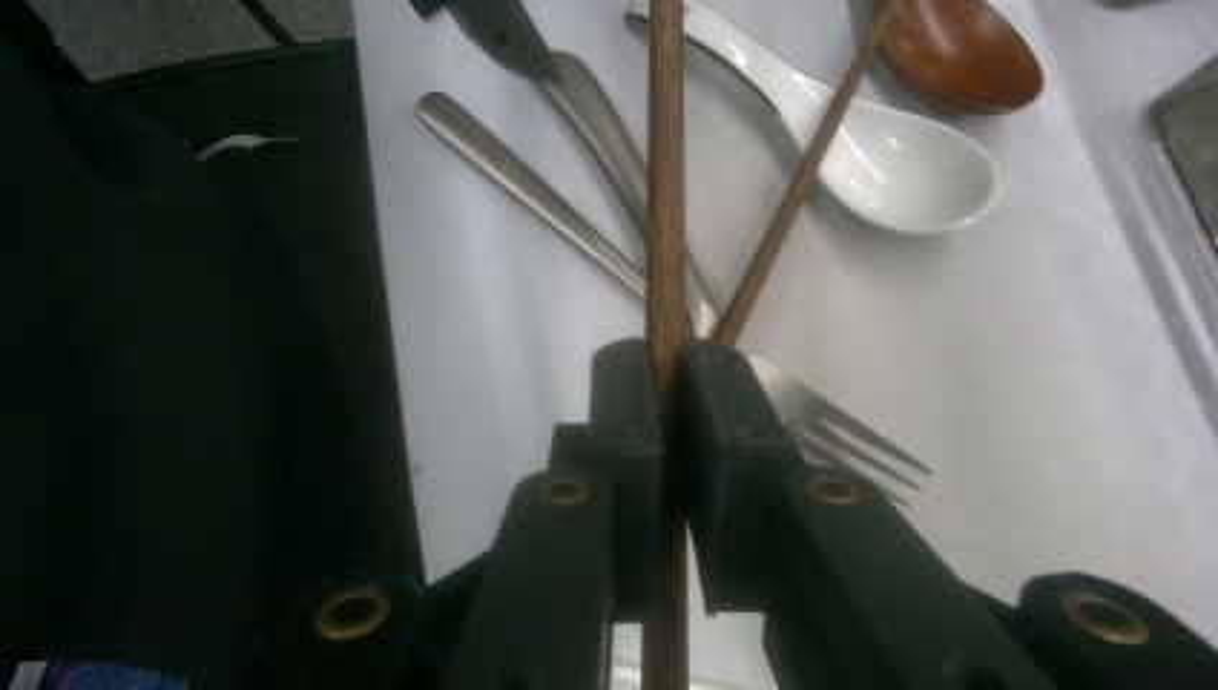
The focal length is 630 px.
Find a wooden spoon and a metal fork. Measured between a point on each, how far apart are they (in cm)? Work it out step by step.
Wooden spoon: pixel (958, 50), depth ≈ 19.8 cm
Metal fork: pixel (834, 438), depth ≈ 18.4 cm
Offset in the image plane ≈ 13.0 cm
Depth offset = 19.8 − 18.4 = 1.4 cm
Total distance = √(offset in the image plane² + depth offset²) = √(13.0² + 1.4²) = 13.1 cm
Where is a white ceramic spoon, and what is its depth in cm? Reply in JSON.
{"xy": [906, 171], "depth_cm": 19.0}
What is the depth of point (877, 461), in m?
0.18
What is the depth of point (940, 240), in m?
0.20
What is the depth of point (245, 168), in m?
0.25
